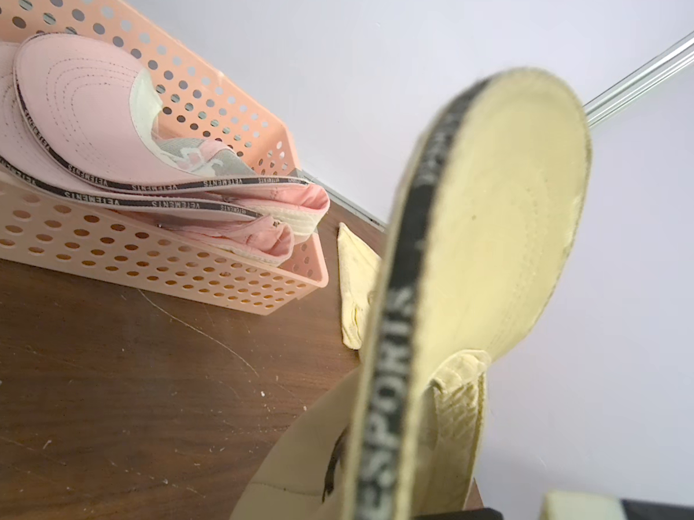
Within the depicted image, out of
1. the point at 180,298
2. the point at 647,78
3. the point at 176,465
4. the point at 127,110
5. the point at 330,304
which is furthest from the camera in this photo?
the point at 647,78

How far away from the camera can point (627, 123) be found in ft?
2.225

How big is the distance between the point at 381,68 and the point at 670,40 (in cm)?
45.0

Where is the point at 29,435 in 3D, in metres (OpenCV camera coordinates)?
(-0.187, 0.096, 0.215)

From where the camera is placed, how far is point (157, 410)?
0.279 m

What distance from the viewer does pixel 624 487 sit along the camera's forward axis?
1.760 feet

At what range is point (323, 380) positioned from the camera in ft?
1.462

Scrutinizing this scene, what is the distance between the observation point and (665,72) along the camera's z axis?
65.3 centimetres

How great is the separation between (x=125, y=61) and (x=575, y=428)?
71.7cm

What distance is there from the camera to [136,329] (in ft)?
0.984

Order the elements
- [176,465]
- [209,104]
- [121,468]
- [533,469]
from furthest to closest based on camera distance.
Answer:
[533,469] → [209,104] → [176,465] → [121,468]

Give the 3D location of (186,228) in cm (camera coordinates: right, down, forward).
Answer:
(-11.4, -1.8, 28.0)

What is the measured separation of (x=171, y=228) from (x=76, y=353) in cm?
10.2

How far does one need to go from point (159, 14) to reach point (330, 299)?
348 millimetres

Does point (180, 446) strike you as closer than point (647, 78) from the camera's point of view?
Yes

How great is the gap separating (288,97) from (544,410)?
1.971 feet

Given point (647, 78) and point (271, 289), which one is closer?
point (271, 289)

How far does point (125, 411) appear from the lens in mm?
261

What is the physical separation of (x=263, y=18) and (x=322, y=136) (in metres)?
0.177

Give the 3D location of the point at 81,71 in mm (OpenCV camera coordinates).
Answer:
(-180, -116, 284)

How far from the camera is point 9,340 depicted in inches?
9.16

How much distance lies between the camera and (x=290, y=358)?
42.0 centimetres

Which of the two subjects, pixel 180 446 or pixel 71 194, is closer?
pixel 71 194
